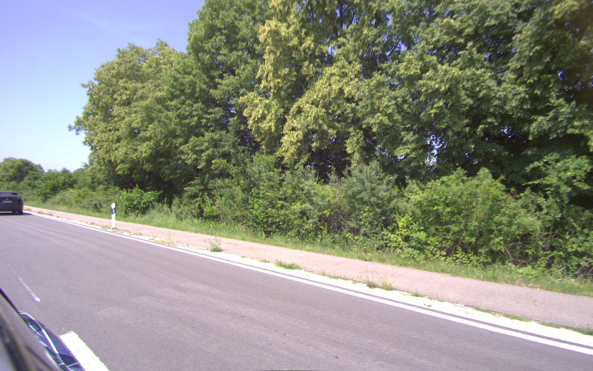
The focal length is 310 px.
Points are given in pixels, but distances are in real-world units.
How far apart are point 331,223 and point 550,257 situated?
248 inches

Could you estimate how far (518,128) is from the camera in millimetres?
8365

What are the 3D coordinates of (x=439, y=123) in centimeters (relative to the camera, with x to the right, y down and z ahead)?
(462, -185, 967)

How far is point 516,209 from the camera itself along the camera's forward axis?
7.31 m

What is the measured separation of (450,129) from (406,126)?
139 cm

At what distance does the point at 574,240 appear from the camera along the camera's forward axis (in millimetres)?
7001

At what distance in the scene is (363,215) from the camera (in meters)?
10.0

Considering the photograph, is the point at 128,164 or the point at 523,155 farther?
the point at 128,164

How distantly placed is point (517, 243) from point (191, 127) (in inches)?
702

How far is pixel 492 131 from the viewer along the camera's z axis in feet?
28.8

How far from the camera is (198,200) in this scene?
1799cm

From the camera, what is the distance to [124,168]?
2508cm

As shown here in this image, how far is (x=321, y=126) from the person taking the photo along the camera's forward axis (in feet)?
40.5

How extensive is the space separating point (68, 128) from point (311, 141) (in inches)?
1230

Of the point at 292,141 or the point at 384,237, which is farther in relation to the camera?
the point at 292,141

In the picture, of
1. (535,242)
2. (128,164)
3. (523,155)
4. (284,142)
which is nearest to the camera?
(535,242)

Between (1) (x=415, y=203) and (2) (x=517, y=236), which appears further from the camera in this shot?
(1) (x=415, y=203)

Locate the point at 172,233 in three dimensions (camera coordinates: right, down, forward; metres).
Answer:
(-5.49, 2.20, 14.17)

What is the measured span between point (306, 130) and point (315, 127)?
3.64 ft

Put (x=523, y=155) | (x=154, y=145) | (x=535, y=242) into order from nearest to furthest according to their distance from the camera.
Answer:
(x=535, y=242)
(x=523, y=155)
(x=154, y=145)

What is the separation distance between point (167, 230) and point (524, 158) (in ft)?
48.6

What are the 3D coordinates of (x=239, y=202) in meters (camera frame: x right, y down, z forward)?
(-2.42, 0.80, 14.19)

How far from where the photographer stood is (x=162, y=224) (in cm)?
1808
